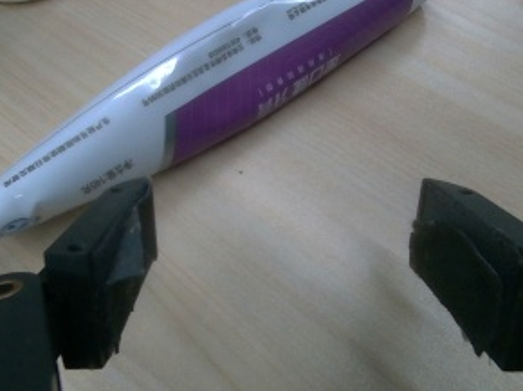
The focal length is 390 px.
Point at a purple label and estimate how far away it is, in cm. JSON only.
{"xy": [258, 89], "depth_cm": 13.2}
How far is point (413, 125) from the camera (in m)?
0.143
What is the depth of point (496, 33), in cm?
15.8
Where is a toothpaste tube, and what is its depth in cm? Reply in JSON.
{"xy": [244, 62], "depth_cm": 12.8}
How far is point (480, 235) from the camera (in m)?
0.072
